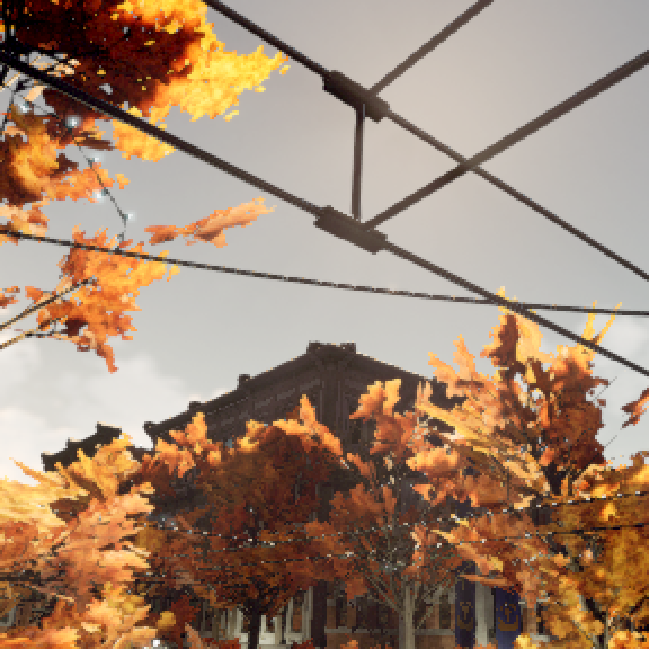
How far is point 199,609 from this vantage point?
27.4 metres

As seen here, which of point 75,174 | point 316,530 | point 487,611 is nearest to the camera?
point 75,174

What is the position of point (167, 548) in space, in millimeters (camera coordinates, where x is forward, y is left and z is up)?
(26876, 5898, -8548)

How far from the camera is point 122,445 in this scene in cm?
3082

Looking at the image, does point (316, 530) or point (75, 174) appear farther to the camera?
point (316, 530)

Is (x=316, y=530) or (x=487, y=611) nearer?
(x=316, y=530)

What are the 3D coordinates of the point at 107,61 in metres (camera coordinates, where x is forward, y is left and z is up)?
(5.54, 1.62, 1.94)

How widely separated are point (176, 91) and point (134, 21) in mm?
864

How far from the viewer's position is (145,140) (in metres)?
8.56

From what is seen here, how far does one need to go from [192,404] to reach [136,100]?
29709 mm

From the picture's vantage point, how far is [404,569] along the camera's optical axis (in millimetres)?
16267

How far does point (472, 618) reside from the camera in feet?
59.8

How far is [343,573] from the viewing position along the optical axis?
56.3 ft

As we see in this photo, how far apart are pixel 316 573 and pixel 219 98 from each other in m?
11.9

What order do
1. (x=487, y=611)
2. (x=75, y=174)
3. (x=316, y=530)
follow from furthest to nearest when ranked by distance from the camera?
(x=487, y=611)
(x=316, y=530)
(x=75, y=174)

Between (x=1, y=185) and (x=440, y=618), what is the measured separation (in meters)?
18.2

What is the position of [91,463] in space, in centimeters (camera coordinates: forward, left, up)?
(2638, 855, -518)

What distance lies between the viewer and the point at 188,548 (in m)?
27.2

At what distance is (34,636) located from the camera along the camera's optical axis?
4.59 m

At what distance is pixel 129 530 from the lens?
568 centimetres

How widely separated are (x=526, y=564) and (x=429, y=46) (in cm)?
1105

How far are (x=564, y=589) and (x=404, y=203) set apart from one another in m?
11.0
